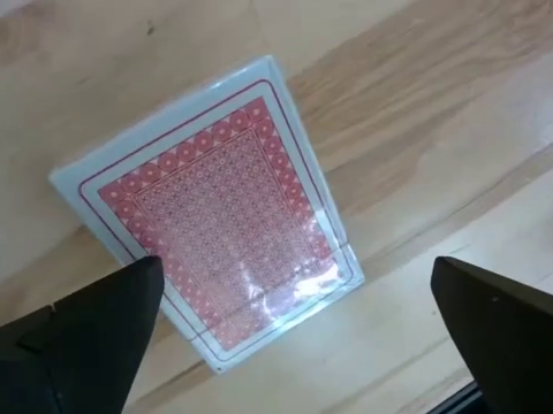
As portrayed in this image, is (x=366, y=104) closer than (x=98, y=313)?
No

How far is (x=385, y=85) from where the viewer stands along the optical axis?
139 mm

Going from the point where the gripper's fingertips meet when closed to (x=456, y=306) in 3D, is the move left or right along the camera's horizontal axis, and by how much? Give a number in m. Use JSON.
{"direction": "right", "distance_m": 0.039}

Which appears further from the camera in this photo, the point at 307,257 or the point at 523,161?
the point at 523,161

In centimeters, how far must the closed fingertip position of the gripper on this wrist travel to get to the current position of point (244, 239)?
3.3

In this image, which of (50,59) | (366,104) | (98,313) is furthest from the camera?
(366,104)

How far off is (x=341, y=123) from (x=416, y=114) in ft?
0.110

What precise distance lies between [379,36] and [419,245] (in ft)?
0.322

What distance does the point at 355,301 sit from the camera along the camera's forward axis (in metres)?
0.180

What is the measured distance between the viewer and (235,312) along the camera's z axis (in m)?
0.147

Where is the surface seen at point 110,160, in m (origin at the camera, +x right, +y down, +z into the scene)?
(-0.049, -0.014, 0.108)

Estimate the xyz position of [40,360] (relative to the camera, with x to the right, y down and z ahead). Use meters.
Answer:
(-0.037, 0.024, 0.057)

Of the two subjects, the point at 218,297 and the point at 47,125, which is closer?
the point at 47,125

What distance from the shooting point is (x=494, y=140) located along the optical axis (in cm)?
17.0

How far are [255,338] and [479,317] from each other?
0.092 metres

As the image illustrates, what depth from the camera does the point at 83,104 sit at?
0.348 feet

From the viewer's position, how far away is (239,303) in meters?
0.146

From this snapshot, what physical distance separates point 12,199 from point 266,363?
0.126 meters

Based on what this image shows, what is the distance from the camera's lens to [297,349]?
17.9cm

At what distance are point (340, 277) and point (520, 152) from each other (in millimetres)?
108

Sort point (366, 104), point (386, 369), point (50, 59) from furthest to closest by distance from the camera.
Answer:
1. point (386, 369)
2. point (366, 104)
3. point (50, 59)

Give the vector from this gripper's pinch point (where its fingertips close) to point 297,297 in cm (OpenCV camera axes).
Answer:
(0.1, 1.7, 4.3)

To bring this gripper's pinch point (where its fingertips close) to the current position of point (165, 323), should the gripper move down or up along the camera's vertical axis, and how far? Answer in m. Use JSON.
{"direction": "down", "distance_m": 0.027}

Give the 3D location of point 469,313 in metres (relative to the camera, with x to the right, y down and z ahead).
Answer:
(0.047, 0.026, 0.091)

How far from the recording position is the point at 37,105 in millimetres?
102

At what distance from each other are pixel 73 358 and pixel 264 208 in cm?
8.0

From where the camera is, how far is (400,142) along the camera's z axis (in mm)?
151
